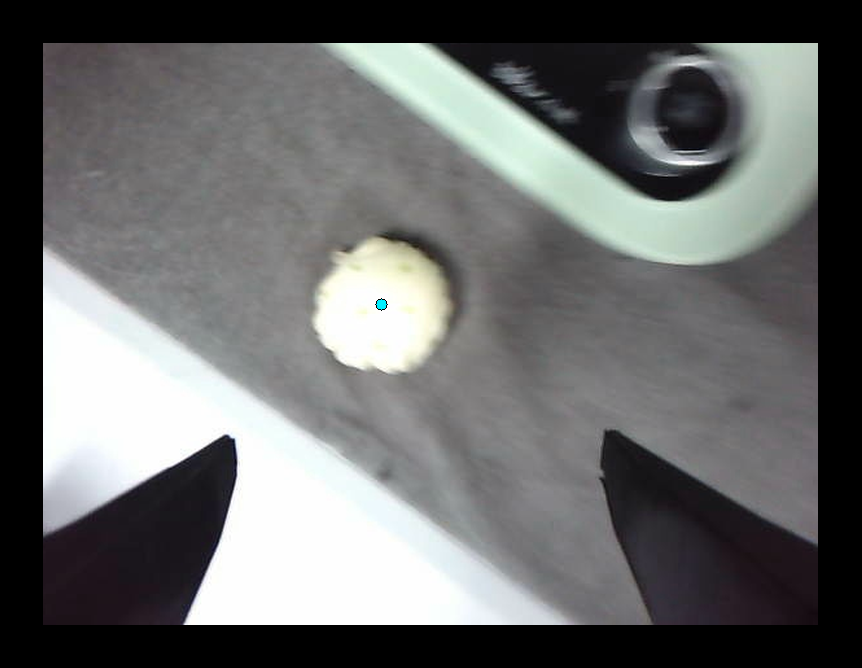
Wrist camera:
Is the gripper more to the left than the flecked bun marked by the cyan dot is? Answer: no
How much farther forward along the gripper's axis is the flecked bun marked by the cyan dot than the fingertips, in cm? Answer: approximately 11.3 cm
